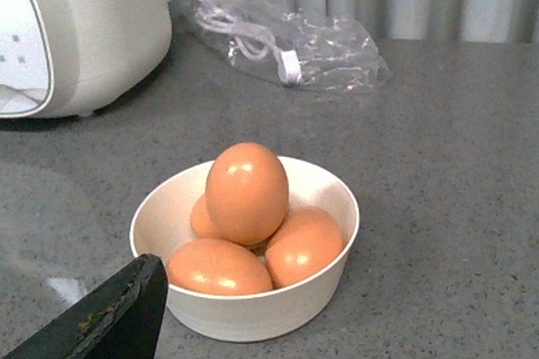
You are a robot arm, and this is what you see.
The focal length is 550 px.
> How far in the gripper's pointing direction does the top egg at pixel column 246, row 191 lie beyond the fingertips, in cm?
About 14.7 centimeters, forward only.
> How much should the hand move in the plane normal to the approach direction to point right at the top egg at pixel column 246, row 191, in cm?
The in-plane displacement from the gripper axis to the top egg at pixel column 246, row 191 amounts to 5.1 centimeters left and 8.3 centimeters down.
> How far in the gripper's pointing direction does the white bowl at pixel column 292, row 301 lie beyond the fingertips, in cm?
About 10.8 centimeters, forward only.
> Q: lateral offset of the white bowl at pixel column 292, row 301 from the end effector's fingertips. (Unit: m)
Roughly 0.027 meters left for the white bowl at pixel column 292, row 301.
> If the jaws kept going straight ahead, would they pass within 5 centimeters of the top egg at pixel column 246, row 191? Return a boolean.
False
